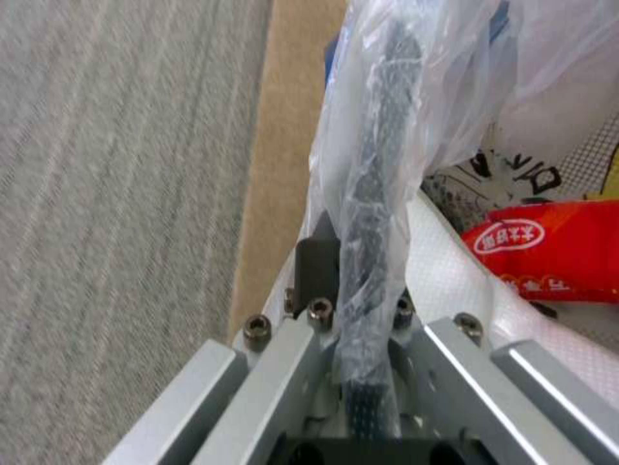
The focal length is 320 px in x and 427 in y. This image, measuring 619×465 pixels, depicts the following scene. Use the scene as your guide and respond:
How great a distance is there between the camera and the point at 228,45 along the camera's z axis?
22.09 inches

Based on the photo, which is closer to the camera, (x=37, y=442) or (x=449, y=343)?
(x=449, y=343)

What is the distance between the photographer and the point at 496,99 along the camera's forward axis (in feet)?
0.614

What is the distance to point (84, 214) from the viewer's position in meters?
0.451

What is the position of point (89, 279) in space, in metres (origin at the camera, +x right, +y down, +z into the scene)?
(-0.299, 0.046, 0.428)

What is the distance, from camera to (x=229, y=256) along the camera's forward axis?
46.3 centimetres

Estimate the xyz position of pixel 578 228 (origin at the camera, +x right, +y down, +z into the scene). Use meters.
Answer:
(0.161, -0.003, 0.187)

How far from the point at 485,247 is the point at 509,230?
0.058 ft

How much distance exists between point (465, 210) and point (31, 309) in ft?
1.693

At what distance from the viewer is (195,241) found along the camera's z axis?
0.462 meters

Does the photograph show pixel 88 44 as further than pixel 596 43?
Yes

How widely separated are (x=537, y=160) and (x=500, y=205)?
3.6cm

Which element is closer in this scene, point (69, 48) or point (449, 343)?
point (449, 343)

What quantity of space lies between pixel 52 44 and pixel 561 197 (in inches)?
27.44

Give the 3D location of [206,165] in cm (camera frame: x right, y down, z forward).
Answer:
(-16.0, -8.2, 49.5)

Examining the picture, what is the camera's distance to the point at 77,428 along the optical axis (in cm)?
38.1

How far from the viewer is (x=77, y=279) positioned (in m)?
0.425

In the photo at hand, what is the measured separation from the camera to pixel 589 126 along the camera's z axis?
0.595 feet

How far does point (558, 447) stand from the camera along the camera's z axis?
59 millimetres

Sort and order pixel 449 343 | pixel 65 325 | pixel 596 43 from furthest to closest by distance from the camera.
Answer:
pixel 65 325, pixel 596 43, pixel 449 343

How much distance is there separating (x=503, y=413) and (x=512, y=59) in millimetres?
163

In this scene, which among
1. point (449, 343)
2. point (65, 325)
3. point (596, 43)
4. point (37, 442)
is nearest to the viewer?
point (449, 343)

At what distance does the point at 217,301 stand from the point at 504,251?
0.353 meters
